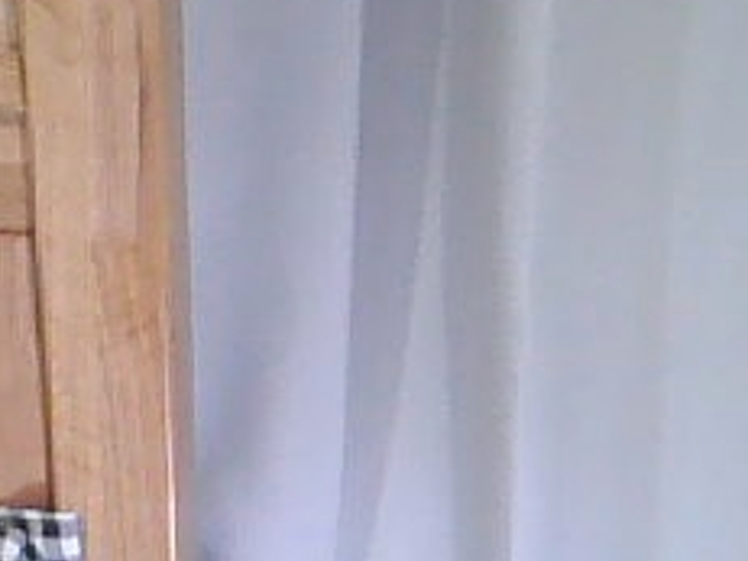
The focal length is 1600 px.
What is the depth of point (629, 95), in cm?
81.0
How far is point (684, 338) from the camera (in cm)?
86.9
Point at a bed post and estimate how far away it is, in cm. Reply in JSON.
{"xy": [82, 131], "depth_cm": 71.5}
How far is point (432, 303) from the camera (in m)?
0.87
